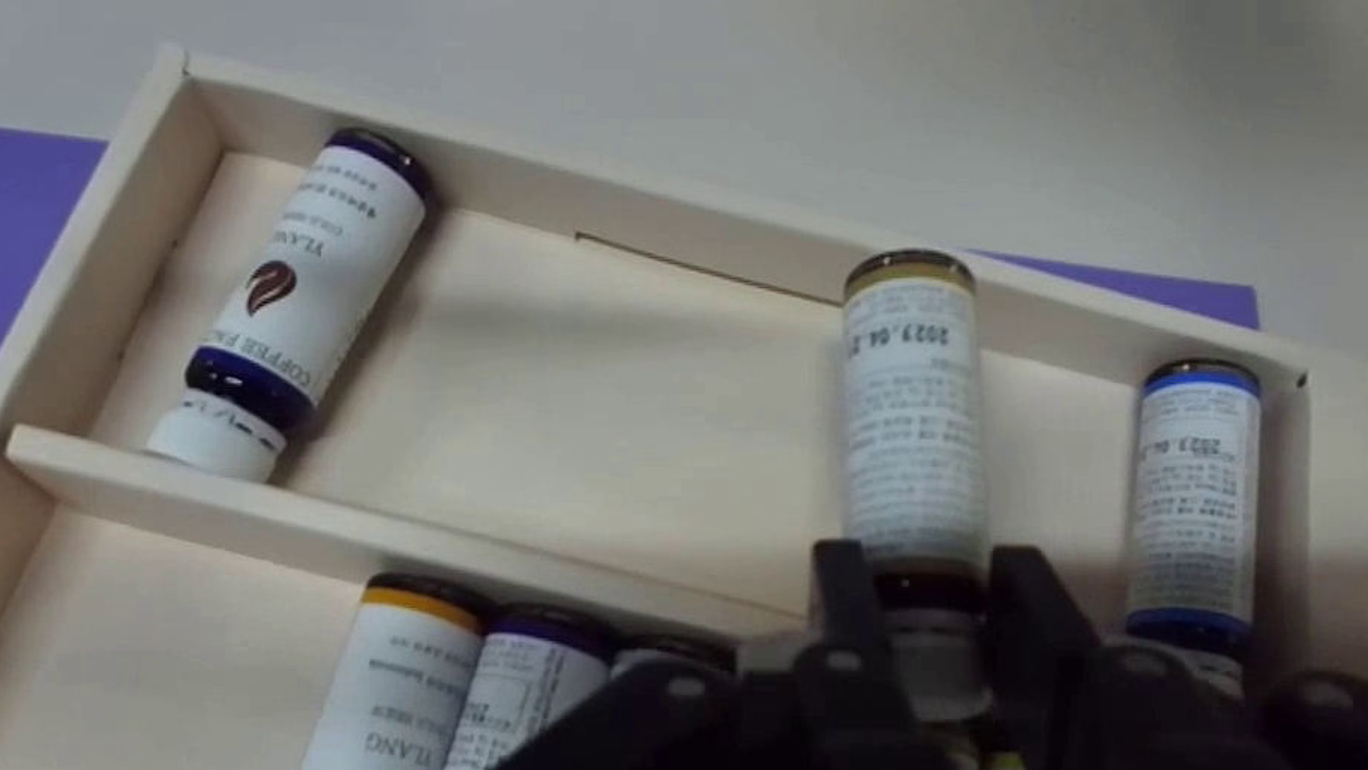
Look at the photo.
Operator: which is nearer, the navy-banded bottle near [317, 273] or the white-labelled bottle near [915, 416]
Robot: The white-labelled bottle.
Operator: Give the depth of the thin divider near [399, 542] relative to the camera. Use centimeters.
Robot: 20 centimeters.
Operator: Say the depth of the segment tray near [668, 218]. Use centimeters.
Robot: 24 centimeters.
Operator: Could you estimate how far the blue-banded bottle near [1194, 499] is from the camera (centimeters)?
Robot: 22 centimeters.
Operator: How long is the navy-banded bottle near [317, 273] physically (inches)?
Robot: 3 inches.
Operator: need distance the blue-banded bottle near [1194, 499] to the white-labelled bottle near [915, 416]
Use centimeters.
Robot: 8 centimeters.
